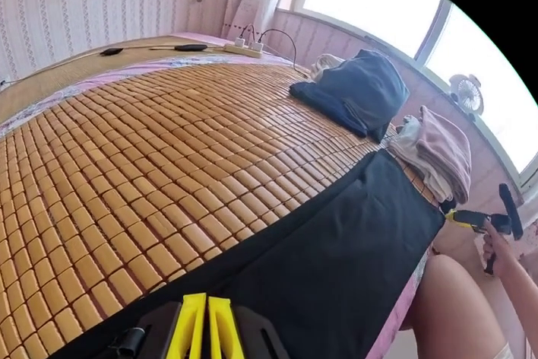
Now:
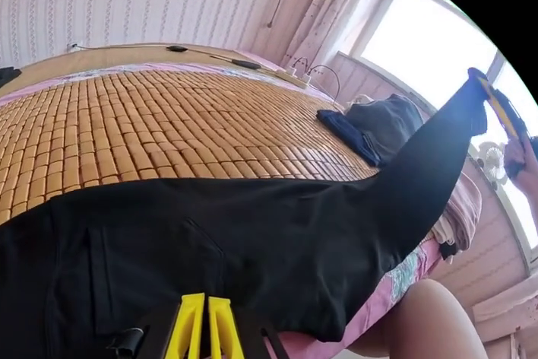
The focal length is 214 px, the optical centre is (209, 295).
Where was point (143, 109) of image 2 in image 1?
[108, 148]
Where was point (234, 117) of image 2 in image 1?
[212, 125]
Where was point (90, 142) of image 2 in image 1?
[68, 219]
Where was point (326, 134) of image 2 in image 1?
[307, 112]
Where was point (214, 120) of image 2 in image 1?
[193, 137]
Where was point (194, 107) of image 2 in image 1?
[163, 126]
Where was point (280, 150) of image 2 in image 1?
[278, 158]
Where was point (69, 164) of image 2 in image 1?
[58, 262]
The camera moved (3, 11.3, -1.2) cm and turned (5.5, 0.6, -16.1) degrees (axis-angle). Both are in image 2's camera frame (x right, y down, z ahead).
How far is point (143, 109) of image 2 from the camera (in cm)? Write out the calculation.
In image 1: (108, 148)
Lens distortion: too large to triangulate
Estimated depth: about 31.5 cm
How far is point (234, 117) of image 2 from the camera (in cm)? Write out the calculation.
In image 1: (212, 125)
Lens distortion: too large to triangulate
Estimated depth: about 36.2 cm
